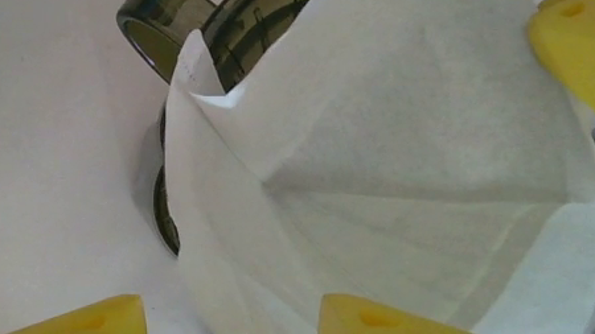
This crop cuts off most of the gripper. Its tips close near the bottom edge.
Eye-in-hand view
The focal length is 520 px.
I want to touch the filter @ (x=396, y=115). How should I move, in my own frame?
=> 0.041 meters to the right, then 0.018 meters up, then 0.050 meters forward
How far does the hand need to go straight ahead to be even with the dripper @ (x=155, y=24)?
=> 0.048 meters
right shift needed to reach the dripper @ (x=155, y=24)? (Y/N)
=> N
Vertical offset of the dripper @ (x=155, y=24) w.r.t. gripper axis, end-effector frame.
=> 0.042 meters up
